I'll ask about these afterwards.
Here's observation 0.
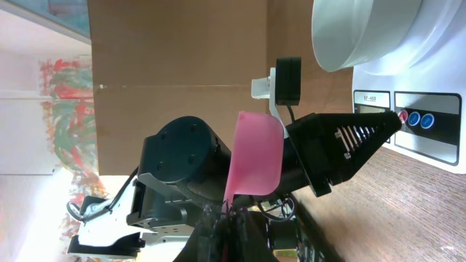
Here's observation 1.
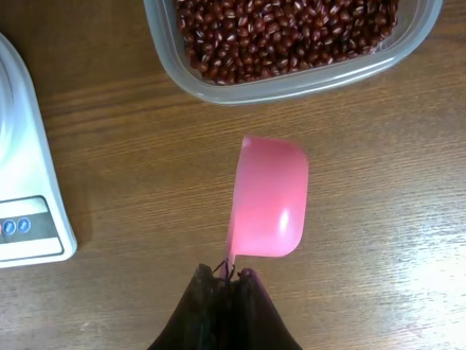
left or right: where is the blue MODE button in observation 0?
Right
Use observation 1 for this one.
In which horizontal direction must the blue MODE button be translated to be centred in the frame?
Right
